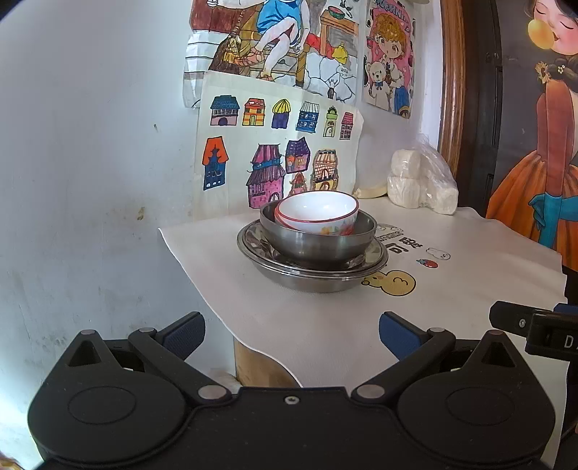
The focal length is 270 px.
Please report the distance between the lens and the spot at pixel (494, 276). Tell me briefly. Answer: Along the camera's viewing axis, the spot at pixel (494, 276) is 31.4 cm out.
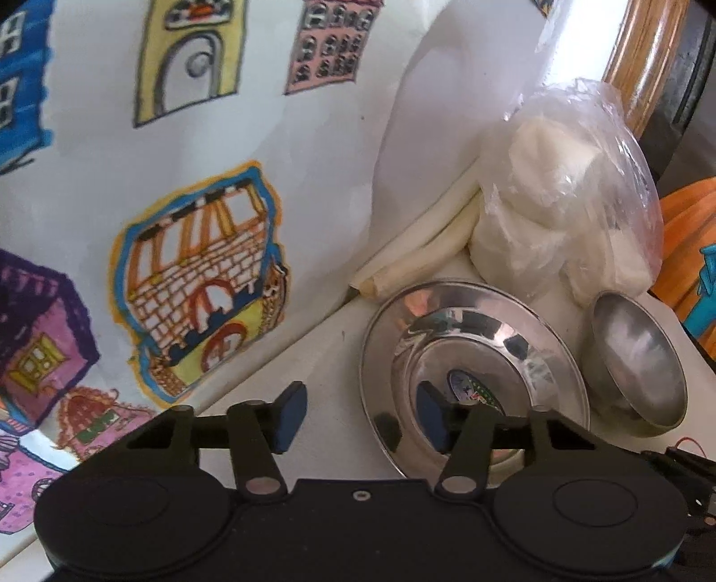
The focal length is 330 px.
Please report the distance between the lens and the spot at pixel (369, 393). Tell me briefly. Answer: Along the camera's viewing axis, the spot at pixel (369, 393) is 16.6 cm out.
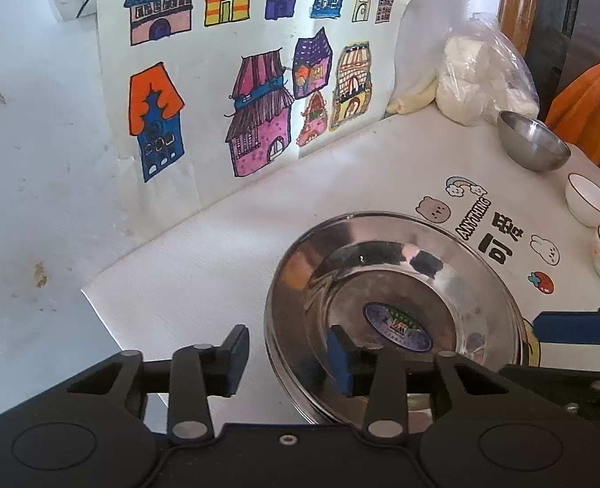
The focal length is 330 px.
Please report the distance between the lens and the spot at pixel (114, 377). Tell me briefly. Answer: Along the camera's viewing axis, the spot at pixel (114, 377) is 8.4 cm out.
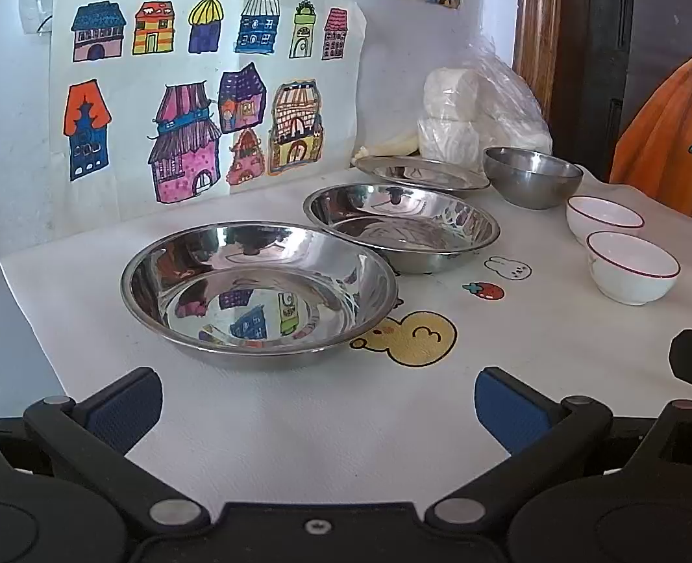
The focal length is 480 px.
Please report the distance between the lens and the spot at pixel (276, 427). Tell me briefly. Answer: Along the camera's viewing axis, the spot at pixel (276, 427) is 21.9 cm out.
